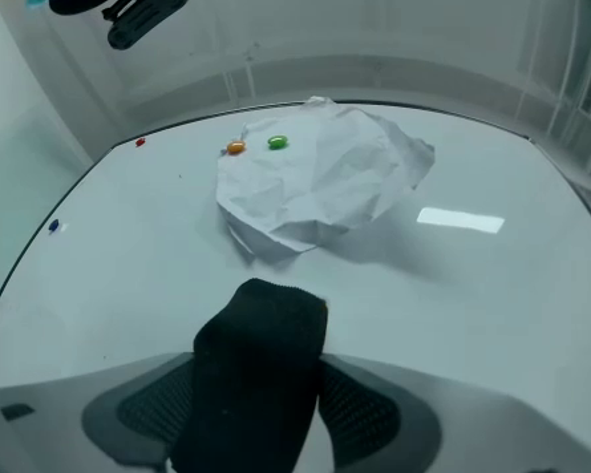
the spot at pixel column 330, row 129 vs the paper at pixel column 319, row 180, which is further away the spot at pixel column 330, row 129
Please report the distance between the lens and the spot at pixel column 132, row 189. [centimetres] 26.7 cm
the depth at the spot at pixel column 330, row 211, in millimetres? 162 mm
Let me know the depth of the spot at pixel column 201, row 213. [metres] 0.205 m
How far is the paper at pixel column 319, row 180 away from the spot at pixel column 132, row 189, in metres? 0.304 m
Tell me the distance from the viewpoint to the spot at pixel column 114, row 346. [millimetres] 109 mm
